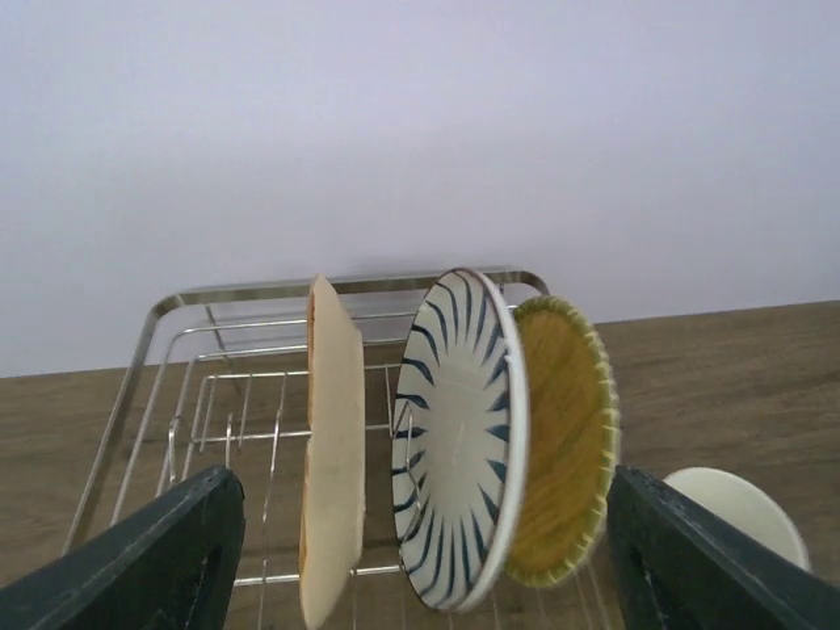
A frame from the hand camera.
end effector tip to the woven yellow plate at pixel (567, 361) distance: 22.3 cm
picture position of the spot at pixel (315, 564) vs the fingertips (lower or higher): lower
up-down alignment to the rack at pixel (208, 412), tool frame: 19.6 cm down
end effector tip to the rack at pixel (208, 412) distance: 40.2 cm
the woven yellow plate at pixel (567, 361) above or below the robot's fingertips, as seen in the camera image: above
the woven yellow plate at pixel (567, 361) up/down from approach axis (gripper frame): 8.1 cm down
